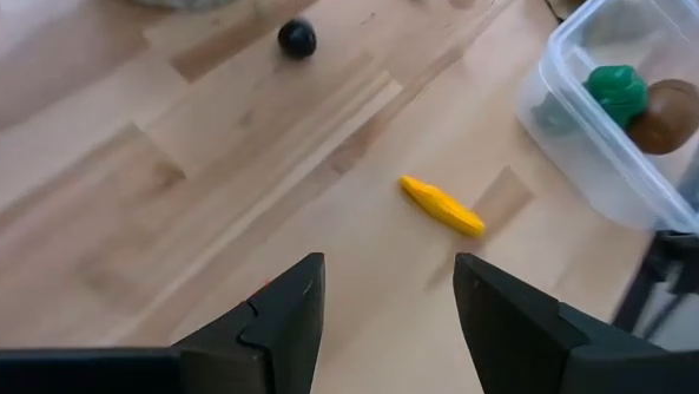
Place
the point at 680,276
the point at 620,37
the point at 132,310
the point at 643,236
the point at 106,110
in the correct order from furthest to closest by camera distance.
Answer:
the point at 620,37 → the point at 643,236 → the point at 680,276 → the point at 106,110 → the point at 132,310

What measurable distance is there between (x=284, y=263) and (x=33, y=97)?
16.3 centimetres

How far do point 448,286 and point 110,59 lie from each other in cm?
24.8

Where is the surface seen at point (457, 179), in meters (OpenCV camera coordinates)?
(0.077, -0.012, 0.270)

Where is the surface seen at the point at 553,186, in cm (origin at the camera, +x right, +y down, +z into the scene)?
(15.9, -0.8, 29.2)

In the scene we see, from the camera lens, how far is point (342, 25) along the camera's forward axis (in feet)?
0.915

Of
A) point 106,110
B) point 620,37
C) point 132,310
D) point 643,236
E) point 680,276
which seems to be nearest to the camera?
point 132,310

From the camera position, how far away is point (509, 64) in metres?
0.314

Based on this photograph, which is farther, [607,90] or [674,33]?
[674,33]

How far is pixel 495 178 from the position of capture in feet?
0.916

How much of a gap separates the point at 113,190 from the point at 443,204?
0.193 meters

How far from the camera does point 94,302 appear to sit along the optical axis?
0.193 m

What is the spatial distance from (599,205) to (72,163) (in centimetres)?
35.0

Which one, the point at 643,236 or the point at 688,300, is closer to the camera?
the point at 688,300

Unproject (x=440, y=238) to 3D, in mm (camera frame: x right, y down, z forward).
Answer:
(61, 28, 254)

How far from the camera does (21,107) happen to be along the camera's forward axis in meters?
0.209

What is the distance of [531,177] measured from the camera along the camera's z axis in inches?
11.36

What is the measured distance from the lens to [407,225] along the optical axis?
25.0 cm

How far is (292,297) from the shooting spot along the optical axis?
0.076m

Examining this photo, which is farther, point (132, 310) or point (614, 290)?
point (614, 290)

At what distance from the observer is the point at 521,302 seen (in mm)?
73

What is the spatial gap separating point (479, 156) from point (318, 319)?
0.222 m

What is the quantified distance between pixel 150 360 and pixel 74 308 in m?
0.199
